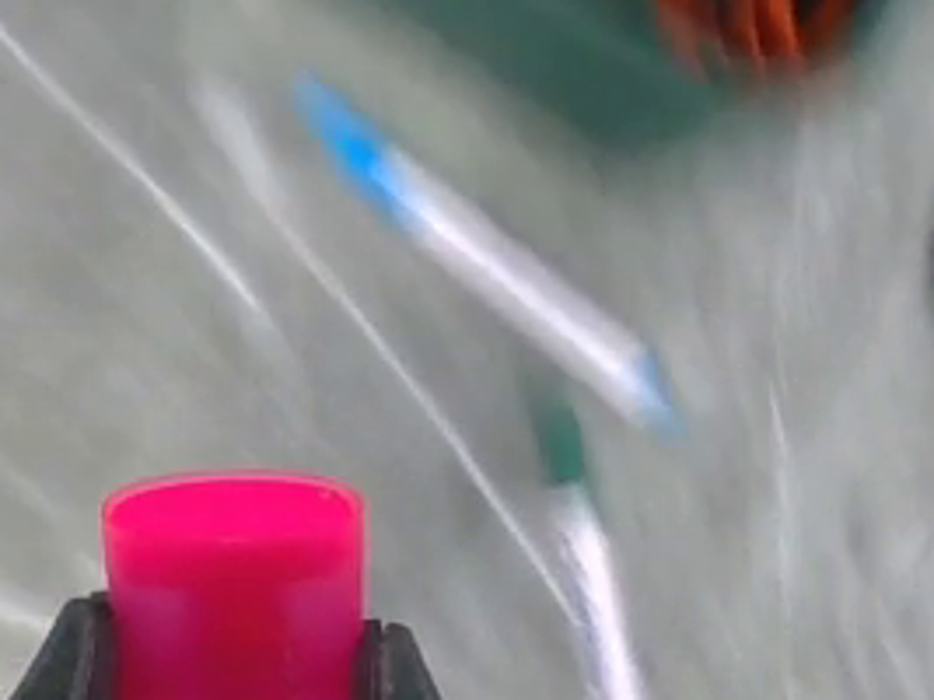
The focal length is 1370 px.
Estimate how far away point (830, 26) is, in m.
0.335
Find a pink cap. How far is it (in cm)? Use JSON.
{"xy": [236, 635], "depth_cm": 13.1}
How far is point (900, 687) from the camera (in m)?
0.387
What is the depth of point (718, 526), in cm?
38.6
